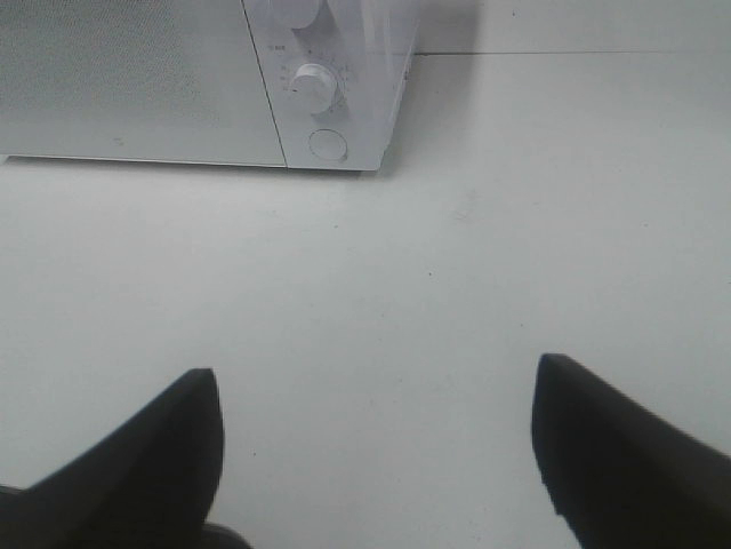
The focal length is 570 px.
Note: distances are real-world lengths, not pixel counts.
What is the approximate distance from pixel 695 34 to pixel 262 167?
1.726ft

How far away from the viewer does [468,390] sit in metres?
0.397

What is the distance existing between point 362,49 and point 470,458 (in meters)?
0.304

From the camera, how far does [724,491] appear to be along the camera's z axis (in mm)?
77

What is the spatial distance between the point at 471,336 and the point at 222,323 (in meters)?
0.192

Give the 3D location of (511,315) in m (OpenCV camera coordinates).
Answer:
(0.110, 0.047, 0.435)

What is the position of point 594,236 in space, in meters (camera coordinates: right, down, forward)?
(0.192, -0.015, 0.482)

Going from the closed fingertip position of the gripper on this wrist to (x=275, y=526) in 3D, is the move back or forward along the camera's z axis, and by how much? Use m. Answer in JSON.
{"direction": "forward", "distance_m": 0.226}

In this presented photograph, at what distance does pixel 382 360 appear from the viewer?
0.416m

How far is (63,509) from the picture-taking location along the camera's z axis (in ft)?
0.218

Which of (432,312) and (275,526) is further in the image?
(432,312)

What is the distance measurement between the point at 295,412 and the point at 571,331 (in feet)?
0.684

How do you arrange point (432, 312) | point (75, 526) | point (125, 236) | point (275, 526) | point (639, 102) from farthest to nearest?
point (639, 102) → point (125, 236) → point (432, 312) → point (275, 526) → point (75, 526)

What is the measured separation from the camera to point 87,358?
43.4 cm

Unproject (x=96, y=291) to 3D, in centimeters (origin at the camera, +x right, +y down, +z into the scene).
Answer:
(-22.4, 3.1, 47.8)

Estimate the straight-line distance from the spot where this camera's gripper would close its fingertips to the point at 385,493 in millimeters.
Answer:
262

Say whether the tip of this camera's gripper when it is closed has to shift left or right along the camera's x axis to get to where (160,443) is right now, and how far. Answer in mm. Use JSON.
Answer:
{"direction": "left", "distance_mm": 35}

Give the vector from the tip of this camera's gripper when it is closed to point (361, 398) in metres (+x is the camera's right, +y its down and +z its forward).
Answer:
(-0.003, 0.070, 0.277)

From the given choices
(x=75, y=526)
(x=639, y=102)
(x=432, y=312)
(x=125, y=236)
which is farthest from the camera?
(x=639, y=102)

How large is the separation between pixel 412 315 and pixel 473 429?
99mm

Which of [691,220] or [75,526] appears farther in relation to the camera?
[691,220]

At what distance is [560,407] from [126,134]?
542 mm

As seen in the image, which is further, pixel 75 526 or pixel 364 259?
pixel 364 259

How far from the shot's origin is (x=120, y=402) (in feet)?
0.304

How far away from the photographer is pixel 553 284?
1.482 ft

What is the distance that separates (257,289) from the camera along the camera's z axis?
46.7 centimetres

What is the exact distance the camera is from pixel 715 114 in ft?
1.895
